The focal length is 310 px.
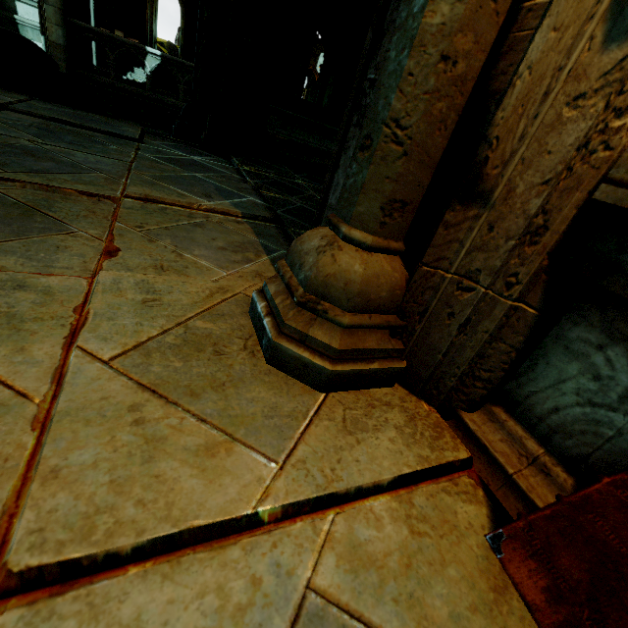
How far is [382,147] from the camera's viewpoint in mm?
749

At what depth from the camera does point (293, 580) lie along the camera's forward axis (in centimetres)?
54

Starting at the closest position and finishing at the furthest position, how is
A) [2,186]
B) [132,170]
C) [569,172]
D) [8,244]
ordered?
[569,172], [8,244], [2,186], [132,170]

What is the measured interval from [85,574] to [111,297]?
0.72 metres

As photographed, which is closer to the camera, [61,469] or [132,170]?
[61,469]

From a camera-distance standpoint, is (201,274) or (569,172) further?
(201,274)

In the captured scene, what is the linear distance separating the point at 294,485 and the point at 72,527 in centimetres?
37

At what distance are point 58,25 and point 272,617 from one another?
1428 centimetres

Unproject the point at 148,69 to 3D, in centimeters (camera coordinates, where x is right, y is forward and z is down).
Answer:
(-548, 1040, -811)

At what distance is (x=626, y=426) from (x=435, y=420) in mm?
415

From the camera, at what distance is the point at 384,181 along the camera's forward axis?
2.54 feet

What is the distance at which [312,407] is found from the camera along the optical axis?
0.84 meters

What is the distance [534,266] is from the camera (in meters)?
0.75

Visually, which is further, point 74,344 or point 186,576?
point 74,344

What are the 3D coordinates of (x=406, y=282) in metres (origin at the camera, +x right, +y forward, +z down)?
(0.26, 0.89, -0.09)

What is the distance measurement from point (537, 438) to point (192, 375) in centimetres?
94

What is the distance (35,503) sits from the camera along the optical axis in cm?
50

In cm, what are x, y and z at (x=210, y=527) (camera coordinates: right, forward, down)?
(-18, 55, 37)

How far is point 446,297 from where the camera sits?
2.86 ft

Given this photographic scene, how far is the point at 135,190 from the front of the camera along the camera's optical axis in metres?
1.82

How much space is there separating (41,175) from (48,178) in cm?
5

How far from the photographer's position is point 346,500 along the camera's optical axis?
0.68m

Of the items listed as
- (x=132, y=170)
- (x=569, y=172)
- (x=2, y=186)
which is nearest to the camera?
(x=569, y=172)
